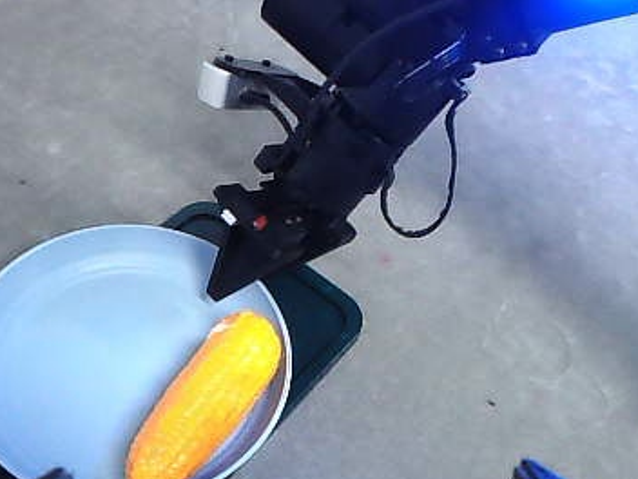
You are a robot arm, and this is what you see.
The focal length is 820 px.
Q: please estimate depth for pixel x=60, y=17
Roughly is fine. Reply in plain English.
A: The distance between the lens and pixel x=60, y=17 is 75 cm.
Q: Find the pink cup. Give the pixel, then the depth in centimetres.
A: I can't see the pink cup here.
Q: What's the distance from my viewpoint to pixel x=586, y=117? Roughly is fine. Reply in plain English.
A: The distance between the lens and pixel x=586, y=117 is 78 cm.
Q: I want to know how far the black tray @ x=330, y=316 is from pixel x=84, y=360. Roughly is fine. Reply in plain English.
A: The black tray @ x=330, y=316 and pixel x=84, y=360 sit about 17 cm from each other.
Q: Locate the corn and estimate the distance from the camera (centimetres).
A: x=209, y=401, 48 cm
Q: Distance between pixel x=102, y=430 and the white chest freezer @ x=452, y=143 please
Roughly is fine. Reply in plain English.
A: The camera can't see the white chest freezer from here.
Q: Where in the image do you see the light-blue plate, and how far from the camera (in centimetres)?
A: x=66, y=342, 53 cm
